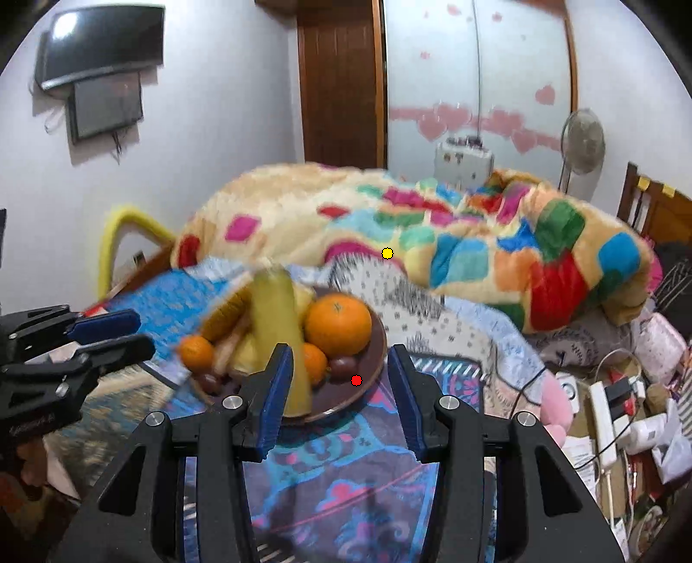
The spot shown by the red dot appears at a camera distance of 0.216 m.
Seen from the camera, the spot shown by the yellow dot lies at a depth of 0.485 m.
